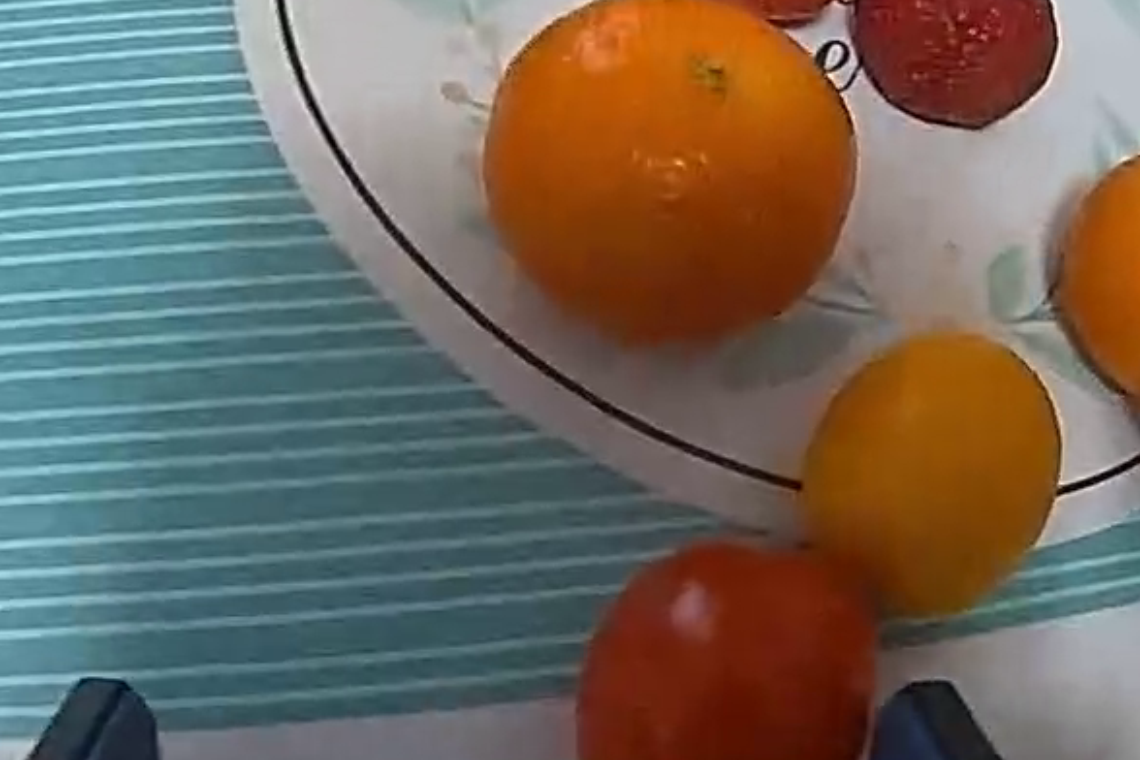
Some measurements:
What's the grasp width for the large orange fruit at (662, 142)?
About 4.5 cm.

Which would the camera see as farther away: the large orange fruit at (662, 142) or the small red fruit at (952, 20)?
The small red fruit.

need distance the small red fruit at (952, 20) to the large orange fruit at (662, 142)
About 6.5 cm.

